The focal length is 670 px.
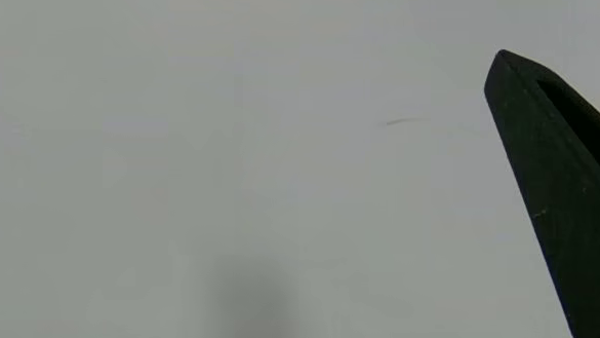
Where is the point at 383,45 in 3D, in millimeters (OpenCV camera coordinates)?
(39, -61, 334)

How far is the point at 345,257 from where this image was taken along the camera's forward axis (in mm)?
242

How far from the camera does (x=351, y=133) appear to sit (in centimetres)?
28.5

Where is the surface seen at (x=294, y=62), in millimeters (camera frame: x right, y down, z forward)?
(-3, -49, 309)

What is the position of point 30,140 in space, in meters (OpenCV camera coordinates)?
(-0.101, -0.010, 0.237)

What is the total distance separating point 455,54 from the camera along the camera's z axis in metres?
0.343

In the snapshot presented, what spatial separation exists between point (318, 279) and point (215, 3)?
0.520 ft

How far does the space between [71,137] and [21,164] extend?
23mm

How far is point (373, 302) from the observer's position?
0.764 feet

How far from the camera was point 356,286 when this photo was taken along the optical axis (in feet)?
0.771

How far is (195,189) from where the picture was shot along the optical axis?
24.4 centimetres

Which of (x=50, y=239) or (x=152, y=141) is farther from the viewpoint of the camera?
(x=152, y=141)

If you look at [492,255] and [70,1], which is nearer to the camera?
[492,255]

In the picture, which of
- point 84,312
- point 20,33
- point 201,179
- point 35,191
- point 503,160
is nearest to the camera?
point 84,312

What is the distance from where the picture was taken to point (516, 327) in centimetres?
24.2

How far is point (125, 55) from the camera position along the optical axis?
28.3 centimetres

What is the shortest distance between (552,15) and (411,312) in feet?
0.756

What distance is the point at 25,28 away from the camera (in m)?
0.278

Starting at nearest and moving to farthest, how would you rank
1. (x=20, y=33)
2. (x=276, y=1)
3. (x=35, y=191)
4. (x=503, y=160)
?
(x=35, y=191) < (x=20, y=33) < (x=503, y=160) < (x=276, y=1)

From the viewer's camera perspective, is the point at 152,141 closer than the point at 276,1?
Yes

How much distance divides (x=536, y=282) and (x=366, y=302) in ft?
0.216

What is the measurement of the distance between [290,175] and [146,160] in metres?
0.056

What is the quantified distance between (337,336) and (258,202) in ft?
0.180
